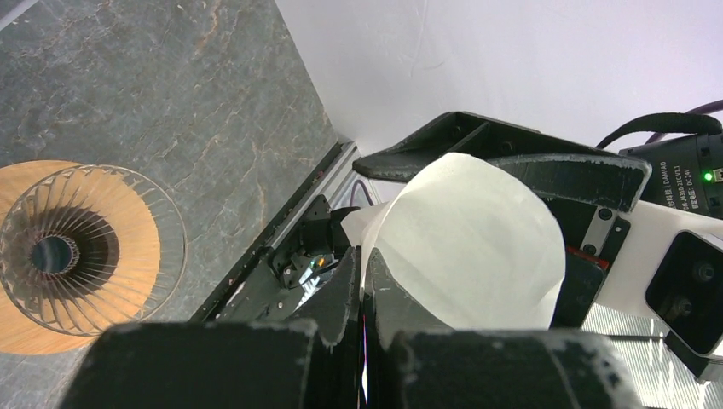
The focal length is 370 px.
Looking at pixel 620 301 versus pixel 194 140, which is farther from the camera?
pixel 194 140

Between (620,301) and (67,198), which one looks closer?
(620,301)

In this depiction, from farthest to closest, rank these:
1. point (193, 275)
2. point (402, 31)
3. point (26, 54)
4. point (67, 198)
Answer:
point (402, 31)
point (193, 275)
point (26, 54)
point (67, 198)

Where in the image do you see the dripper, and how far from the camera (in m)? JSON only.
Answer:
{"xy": [77, 247], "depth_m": 0.245}

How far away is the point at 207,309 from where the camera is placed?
479 mm

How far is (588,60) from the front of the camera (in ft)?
2.05

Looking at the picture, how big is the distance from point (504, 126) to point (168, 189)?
1.345ft

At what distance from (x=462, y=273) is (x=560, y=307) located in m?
0.08

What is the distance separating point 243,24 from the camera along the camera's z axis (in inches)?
23.87

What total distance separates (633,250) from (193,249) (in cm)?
46.1

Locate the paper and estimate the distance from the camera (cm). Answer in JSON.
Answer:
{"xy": [468, 247], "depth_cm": 15.0}

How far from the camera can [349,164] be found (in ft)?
2.79

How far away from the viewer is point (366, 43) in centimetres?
73.2

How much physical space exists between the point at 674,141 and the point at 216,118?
517mm

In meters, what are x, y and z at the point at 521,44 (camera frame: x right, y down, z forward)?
(0.273, -0.285, 0.648)

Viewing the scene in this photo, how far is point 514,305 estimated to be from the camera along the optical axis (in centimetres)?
14.7

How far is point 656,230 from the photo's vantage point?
172 millimetres

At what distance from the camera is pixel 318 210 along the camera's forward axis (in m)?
0.71

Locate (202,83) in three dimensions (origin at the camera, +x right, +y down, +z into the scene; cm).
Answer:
(-23.3, -17.3, 51.8)
